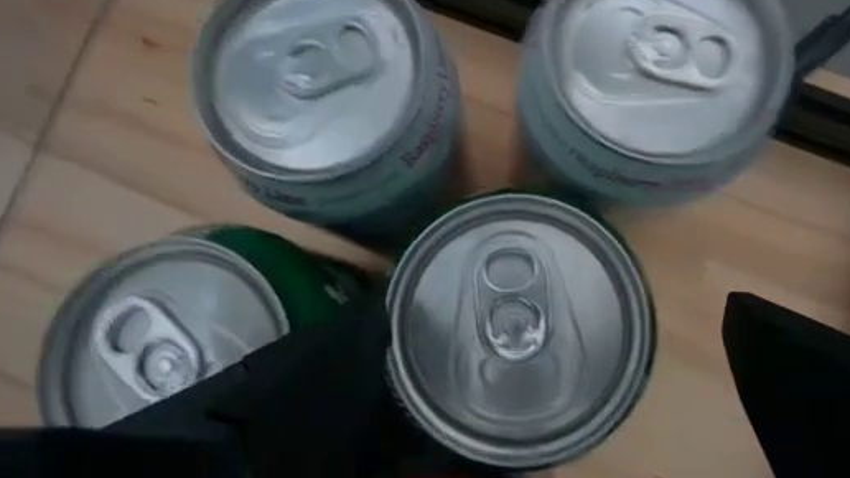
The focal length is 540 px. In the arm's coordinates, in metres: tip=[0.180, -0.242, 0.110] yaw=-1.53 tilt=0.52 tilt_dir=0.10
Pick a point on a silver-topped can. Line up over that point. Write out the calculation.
Silver-topped can: at (519, 328)
Spot straight below the gripper: (542, 315)
Error right in the image ≈ -0.005 m
Error up in the image ≈ -0.003 m
Image right, in the arm's axes = (cos(yaw), sin(yaw)) = (cos(-1.53), sin(-1.53)) = (0.041, -0.999)
Image up, in the arm's axes = (-sin(yaw), cos(yaw)) = (0.999, 0.041)
Move = error right * image right + error up * image up = -0.005 * (0.041, -0.999) + (-0.003) * (0.999, 0.041) = (-0.003, 0.005) m
New position = tip + move = (0.180, -0.242) + (-0.003, 0.005) = (0.177, -0.237) m
Distance to move = sqrt((-0.003)^2 + 0.005^2) = 0.006 m
Lined up before the move (within 0.02 m)? 0.006 < 0.02, so yes
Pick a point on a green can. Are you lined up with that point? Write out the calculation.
Green can: at (173, 345)
Spot straight below the gripper: (542, 315)
Error right in the image ≈ -0.075 m
Error up in the image ≈ -0.007 m
Image right, in the arm's axes = (cos(yaw), sin(yaw)) = (cos(-1.53), sin(-1.53)) = (0.041, -0.999)
Image up, in the arm's axes = (-sin(yaw), cos(yaw)) = (0.999, 0.041)
Move = error right * image right + error up * image up = -0.075 * (0.041, -0.999) + (-0.007) * (0.999, 0.041) = (-0.010, 0.075) m
New position = tip + move = (0.180, -0.242) + (-0.010, 0.075) = (0.170, -0.167) m
Distance to move = sqrt((-0.010)^2 + 0.075^2) = 0.076 m
Lined up (within 0.02 m)? 0.076 >= 0.02, so no
